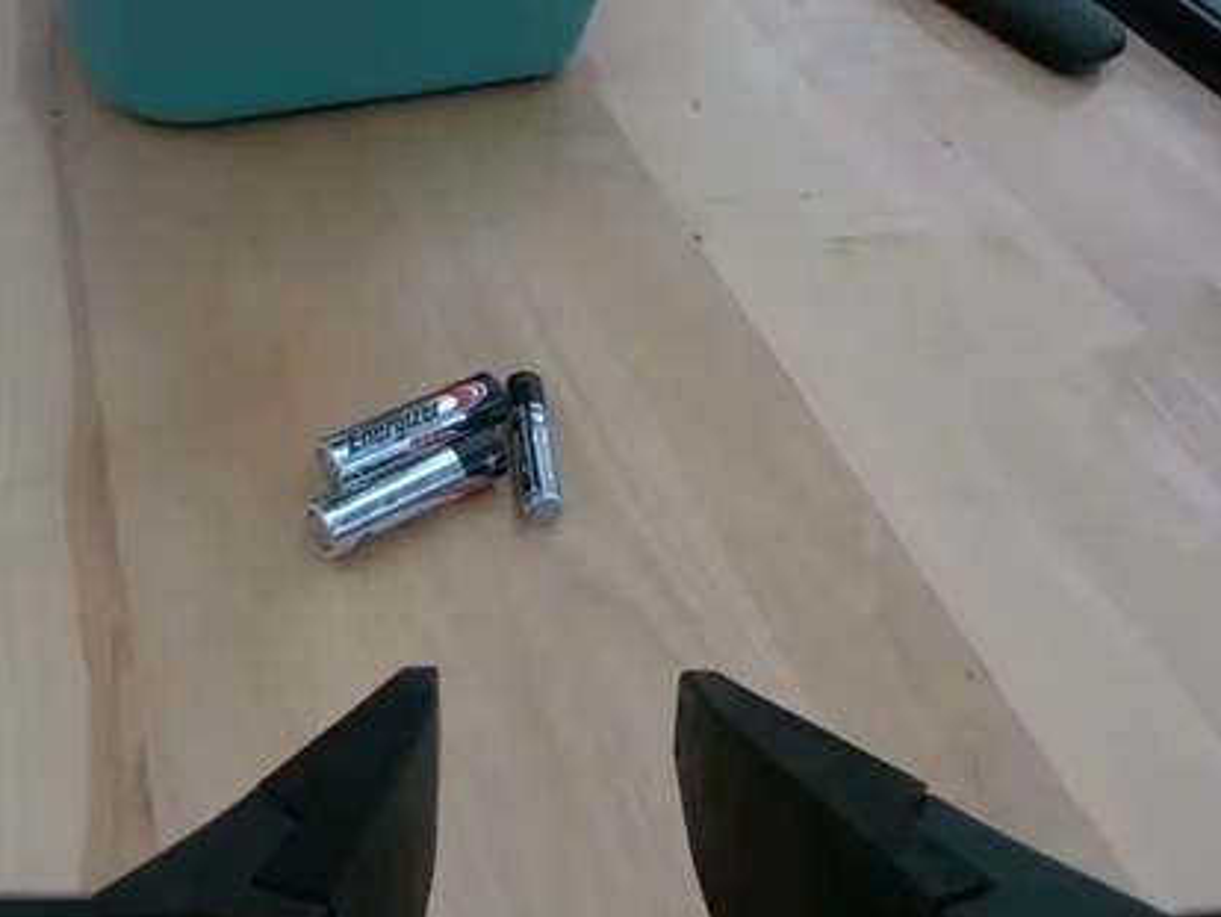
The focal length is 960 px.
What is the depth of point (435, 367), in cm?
26.2
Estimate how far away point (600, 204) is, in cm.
31.7
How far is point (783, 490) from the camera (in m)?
0.25
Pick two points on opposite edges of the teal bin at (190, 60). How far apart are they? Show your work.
Physical size ~ 16.8 cm
Edge pixels: (78, 61), (567, 61)
Size in the image = 567 - 78 = 489 px
